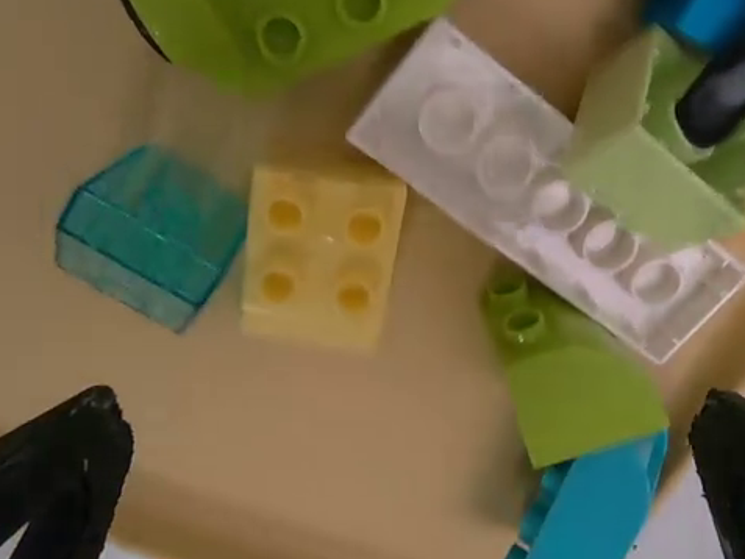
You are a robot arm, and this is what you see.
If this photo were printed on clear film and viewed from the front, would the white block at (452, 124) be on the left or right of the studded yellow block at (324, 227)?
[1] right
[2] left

[1]

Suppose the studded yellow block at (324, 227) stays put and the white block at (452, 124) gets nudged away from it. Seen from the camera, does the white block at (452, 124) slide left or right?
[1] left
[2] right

[2]

